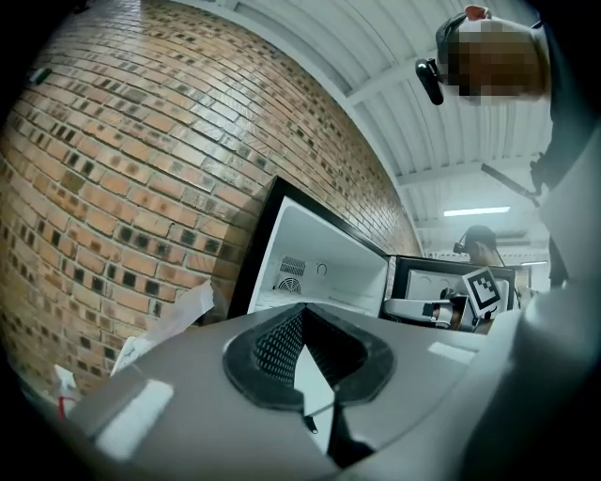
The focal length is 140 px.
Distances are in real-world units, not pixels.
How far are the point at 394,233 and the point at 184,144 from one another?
200.7cm

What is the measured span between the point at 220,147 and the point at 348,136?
96.7cm

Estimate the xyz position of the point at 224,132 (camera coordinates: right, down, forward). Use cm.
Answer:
(-28.3, -38.7, 41.3)

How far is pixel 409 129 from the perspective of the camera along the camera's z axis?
118.3cm

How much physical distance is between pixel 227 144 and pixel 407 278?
0.728 metres

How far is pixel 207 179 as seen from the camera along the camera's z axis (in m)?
0.391

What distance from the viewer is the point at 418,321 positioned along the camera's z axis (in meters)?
0.154

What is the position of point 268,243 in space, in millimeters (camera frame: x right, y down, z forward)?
(-41, 7, 168)

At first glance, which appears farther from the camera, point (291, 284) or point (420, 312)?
point (291, 284)

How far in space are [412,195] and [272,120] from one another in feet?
9.168

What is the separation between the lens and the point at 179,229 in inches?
13.56

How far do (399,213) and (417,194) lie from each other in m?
0.961

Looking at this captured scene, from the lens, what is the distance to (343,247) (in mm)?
320

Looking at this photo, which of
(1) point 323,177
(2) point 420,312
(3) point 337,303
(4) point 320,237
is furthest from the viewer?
(1) point 323,177

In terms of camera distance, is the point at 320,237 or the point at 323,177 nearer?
the point at 320,237

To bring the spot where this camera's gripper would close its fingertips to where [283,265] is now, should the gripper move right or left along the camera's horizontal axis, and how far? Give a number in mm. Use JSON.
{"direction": "left", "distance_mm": 64}

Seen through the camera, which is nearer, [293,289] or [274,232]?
[274,232]

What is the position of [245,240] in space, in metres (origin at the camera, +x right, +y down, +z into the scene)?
(-0.071, 0.004, 0.172)

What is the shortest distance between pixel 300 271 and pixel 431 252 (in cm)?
483.0

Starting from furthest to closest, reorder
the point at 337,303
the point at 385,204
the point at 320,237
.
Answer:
the point at 385,204, the point at 337,303, the point at 320,237

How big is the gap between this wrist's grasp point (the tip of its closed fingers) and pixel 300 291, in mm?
348

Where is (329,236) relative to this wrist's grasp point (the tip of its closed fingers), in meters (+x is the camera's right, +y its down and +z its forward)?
(0.045, -0.057, 0.162)

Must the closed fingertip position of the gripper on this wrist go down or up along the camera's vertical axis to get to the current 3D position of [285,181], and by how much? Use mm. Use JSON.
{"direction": "up", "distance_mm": 130}

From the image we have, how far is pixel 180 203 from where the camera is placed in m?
0.344

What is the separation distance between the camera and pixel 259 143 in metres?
0.504

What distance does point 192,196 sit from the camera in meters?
0.365

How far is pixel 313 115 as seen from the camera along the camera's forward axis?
0.699 meters
